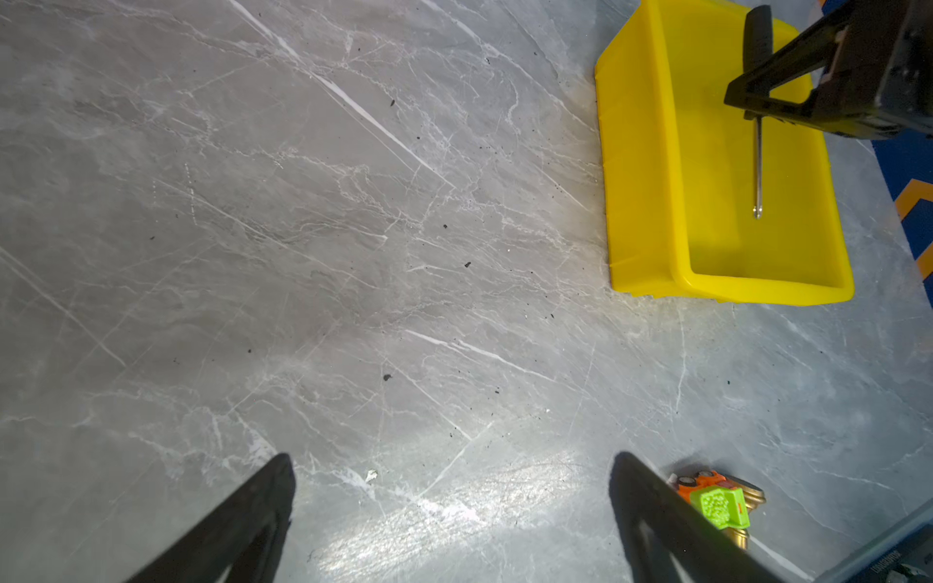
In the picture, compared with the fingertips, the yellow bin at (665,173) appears higher.
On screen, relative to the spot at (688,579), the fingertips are higher.
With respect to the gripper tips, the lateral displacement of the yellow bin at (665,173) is 15.2 cm right.
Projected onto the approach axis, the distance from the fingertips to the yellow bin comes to 18.6 cm.
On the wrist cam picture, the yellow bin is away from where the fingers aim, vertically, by 5.0 cm up.
